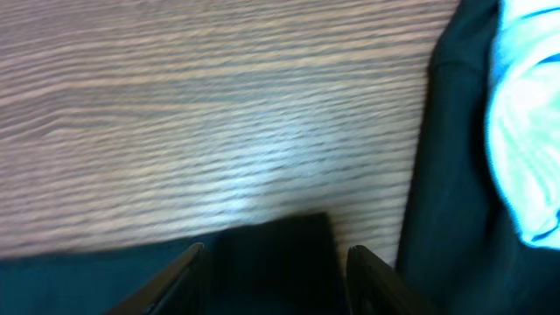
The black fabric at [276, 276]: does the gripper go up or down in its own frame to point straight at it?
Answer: down
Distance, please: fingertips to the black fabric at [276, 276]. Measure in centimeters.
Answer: roughly 2.8 centimeters
